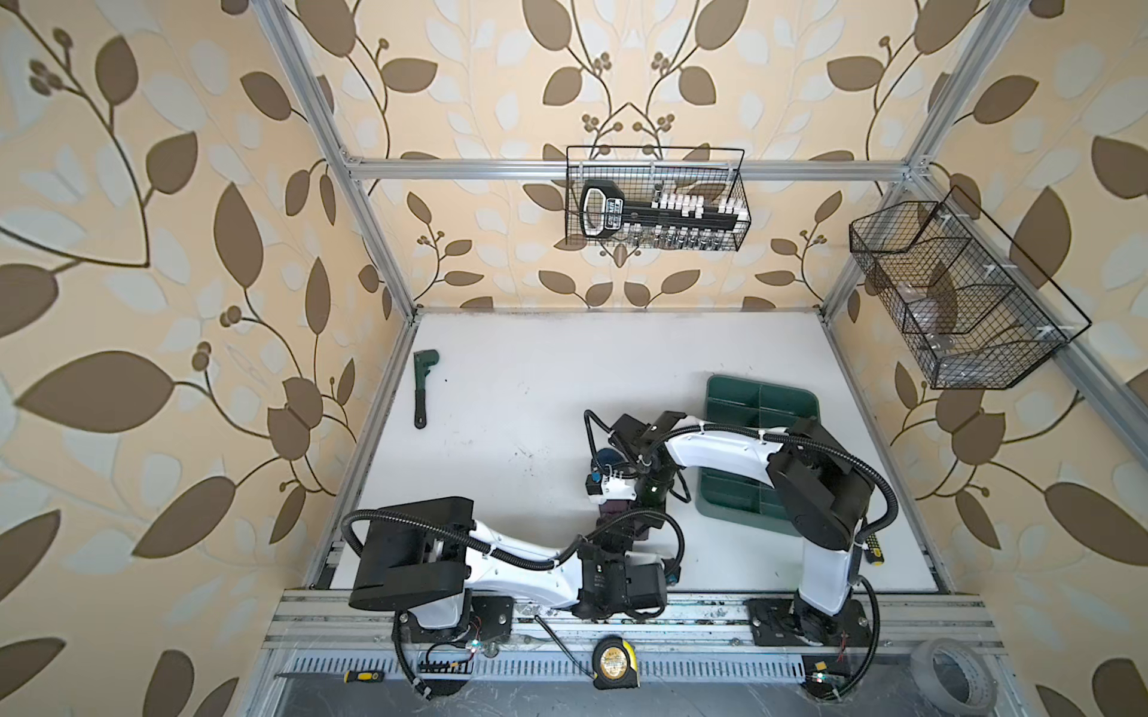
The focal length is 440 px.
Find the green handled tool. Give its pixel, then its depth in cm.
(420, 389), 105.3 cm
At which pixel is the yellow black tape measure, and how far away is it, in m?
(614, 661), 0.687 m
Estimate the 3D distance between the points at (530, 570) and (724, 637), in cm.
45.0
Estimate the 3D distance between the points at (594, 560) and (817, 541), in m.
0.275
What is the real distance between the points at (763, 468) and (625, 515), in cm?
25.2
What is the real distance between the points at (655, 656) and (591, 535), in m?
0.261
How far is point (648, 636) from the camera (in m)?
0.741
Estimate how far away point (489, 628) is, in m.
0.739
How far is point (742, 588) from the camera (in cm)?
78.6
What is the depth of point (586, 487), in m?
0.791
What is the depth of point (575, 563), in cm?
56.4
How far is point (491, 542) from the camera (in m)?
0.470
